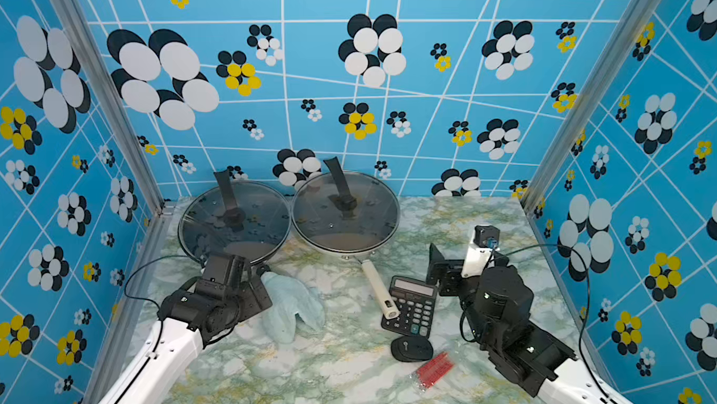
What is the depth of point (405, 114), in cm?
103.9
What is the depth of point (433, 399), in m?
0.853
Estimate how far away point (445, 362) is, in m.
0.897
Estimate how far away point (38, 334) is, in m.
0.762
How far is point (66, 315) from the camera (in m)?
0.857
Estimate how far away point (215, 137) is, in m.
1.092
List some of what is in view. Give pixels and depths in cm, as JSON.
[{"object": "red items in bag", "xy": [434, 371], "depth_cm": 88.4}, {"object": "black computer mouse", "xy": [403, 349], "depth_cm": 89.5}]
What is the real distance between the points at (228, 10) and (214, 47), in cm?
9.3
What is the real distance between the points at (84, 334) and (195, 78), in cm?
66.5
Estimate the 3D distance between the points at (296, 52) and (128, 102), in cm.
45.5
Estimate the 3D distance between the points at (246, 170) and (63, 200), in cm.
48.9
